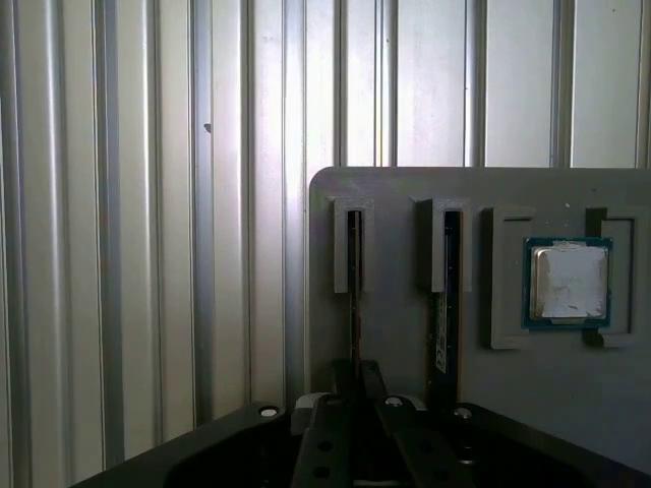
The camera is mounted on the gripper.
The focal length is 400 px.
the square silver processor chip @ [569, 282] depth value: 15.9 centimetres
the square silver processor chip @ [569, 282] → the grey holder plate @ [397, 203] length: 7.5 centimetres
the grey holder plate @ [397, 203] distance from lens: 16.7 centimetres
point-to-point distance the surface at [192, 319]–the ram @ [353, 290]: 7.2 centimetres
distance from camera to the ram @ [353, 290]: 15.9 centimetres
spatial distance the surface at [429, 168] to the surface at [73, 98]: 15.3 centimetres
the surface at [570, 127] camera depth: 17.7 centimetres
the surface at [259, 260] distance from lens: 17.4 centimetres
